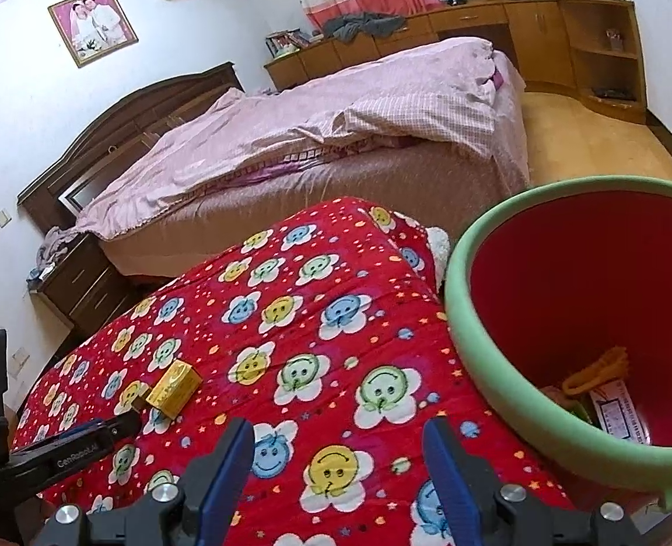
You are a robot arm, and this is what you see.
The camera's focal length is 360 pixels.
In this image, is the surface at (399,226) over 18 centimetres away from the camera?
yes
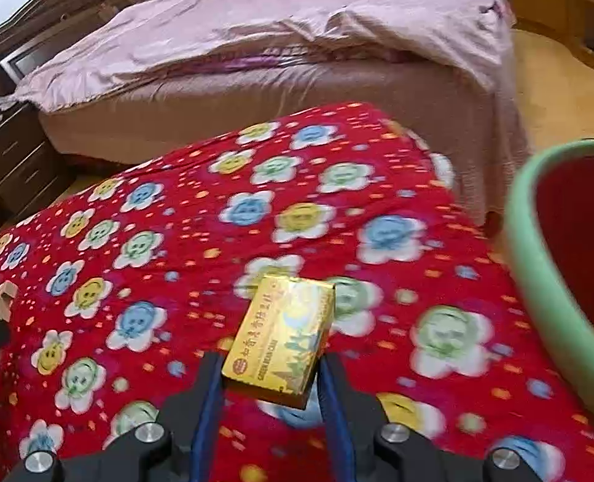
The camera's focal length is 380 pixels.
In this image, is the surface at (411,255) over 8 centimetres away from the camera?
yes
